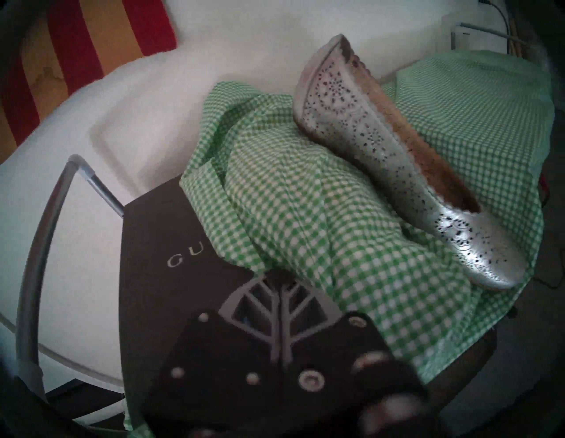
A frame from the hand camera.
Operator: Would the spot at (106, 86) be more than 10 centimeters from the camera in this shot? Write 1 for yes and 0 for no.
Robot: 1
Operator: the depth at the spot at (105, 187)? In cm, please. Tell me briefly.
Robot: The z-distance from the camera to the spot at (105, 187) is 23.8 centimeters.
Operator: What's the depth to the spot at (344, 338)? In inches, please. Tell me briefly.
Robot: In camera coordinates, the spot at (344, 338) has a depth of 2.7 inches.
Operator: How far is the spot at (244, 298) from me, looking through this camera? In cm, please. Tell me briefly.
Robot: The spot at (244, 298) has a depth from the camera of 9.6 centimeters.
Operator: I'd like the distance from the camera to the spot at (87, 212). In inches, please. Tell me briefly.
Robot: The depth of the spot at (87, 212) is 10.8 inches.
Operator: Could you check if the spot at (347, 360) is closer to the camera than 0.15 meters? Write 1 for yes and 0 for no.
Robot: 1
